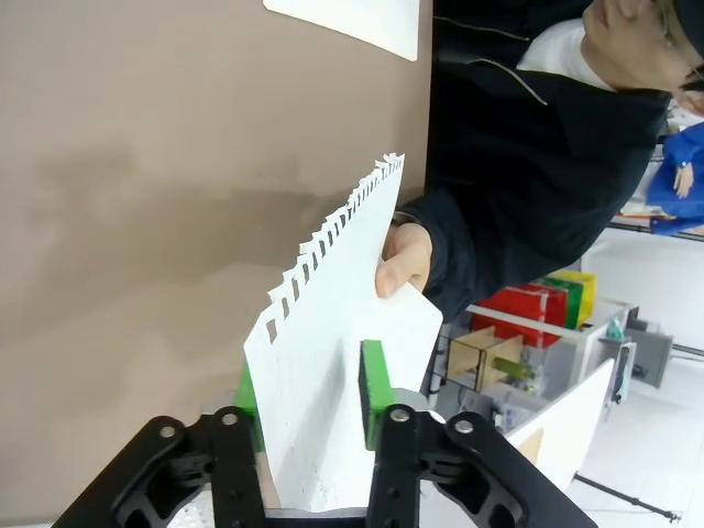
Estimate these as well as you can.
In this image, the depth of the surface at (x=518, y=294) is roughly 194.4 centimetres.
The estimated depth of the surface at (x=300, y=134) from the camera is 37.3 centimetres.
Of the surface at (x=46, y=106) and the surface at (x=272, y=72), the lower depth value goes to the surface at (x=46, y=106).
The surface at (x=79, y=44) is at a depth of 22.8 centimetres.
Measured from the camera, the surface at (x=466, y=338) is 192.2 centimetres away.
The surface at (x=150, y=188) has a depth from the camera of 29.4 centimetres.
